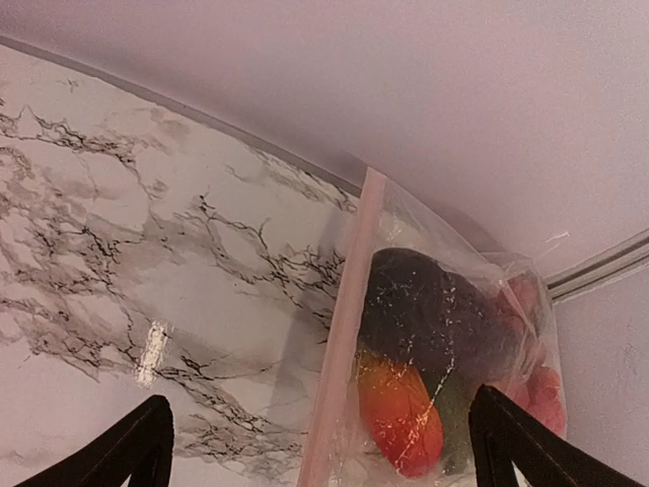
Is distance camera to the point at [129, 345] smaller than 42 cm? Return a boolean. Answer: true
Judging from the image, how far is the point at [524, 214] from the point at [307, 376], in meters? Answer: My estimate is 0.295 m.
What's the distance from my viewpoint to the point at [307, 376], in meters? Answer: Approximately 0.237 m.
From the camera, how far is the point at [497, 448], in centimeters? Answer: 7.9 cm from the camera.
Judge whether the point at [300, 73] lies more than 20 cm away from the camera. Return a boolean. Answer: true
